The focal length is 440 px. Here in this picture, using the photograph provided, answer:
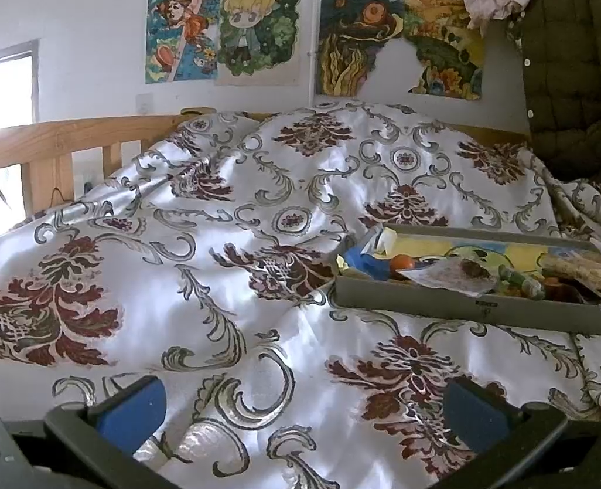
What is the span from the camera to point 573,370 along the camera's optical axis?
1.091 ft

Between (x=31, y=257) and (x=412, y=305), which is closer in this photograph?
(x=31, y=257)

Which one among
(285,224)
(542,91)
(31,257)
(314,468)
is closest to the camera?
(314,468)

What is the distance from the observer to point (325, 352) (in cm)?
35.7

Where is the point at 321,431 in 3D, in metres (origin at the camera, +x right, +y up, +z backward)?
(0.013, -0.117, -0.255)

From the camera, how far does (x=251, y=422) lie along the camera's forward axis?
24.7cm

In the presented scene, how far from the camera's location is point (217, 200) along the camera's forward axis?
701mm

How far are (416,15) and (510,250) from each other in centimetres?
92.8

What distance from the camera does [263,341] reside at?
12.61 inches

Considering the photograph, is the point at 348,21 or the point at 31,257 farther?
the point at 348,21

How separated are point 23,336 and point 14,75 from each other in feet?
5.172

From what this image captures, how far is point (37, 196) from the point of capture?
0.567 m

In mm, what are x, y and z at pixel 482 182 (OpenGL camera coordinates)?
(363, 127, -810)

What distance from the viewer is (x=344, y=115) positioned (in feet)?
3.140

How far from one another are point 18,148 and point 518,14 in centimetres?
119.1

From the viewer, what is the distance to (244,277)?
0.454 meters

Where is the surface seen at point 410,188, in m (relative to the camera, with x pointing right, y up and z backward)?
(0.207, 0.107, -0.801)

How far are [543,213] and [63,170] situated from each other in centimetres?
84.8

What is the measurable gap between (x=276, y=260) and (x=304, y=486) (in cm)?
34.0

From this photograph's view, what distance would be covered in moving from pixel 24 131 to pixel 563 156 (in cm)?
109.2

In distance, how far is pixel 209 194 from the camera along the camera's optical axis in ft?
2.407

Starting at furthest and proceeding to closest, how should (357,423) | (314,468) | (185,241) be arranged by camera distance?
1. (185,241)
2. (357,423)
3. (314,468)
